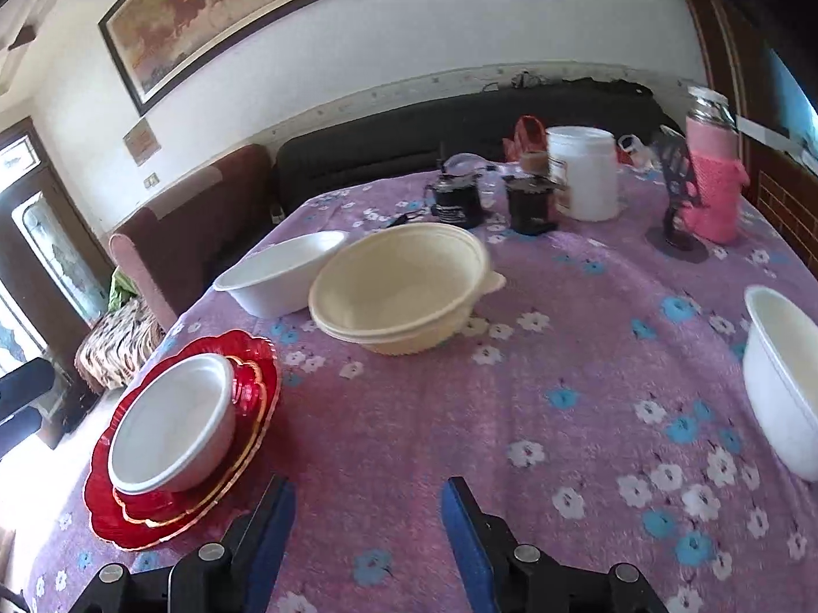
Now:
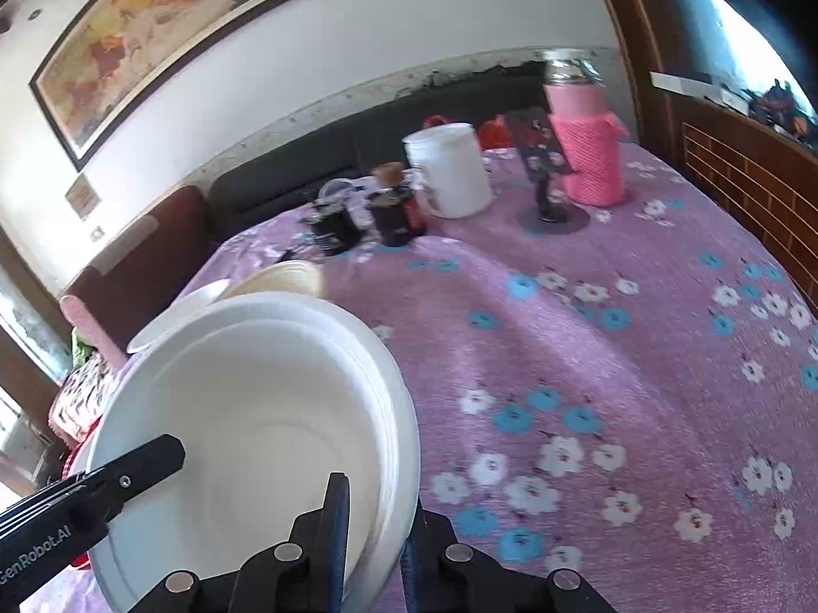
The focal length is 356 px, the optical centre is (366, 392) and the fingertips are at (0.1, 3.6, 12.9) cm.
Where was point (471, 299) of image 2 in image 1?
[627, 307]
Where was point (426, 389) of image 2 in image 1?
[599, 389]
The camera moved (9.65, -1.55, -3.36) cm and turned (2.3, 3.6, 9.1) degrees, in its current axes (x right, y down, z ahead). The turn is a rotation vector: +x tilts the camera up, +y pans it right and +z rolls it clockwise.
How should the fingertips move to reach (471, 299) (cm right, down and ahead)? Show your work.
Same point in image 1: (627, 307)
Lens distortion: too large to triangulate
Estimated depth ≈ 27.3 cm
Right of the camera ≈ 8.5 cm
Down from the camera ≈ -7.5 cm
From the fingertips = (right, down, depth) - fingertips = (8.5, -7.5, 27.3) - (0.1, 3.6, 12.9) = (8.4, -11.1, 14.4) cm
Between the fingers? no
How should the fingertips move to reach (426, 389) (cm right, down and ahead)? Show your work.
Same point in image 1: (599, 389)
Lens distortion: too large to triangulate
Estimated depth ≈ 23.7 cm
Right of the camera = (x - centre x) · depth / focal length = (426 - 366) · 23.7 / 356 = 4.0 cm
Down from the camera = (y - centre y) · depth / focal length = (389 - 392) · 23.7 / 356 = -0.2 cm
From the fingertips = (right, down, depth) - fingertips = (4.0, -0.2, 23.7) - (0.1, 3.6, 12.9) = (3.9, -3.8, 10.8) cm
Between the fingers? no
